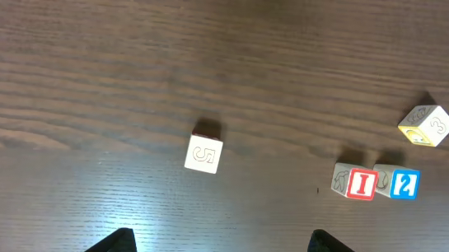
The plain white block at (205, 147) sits 24.1 cm from the camera.
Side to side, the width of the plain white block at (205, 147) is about 2.9 cm.
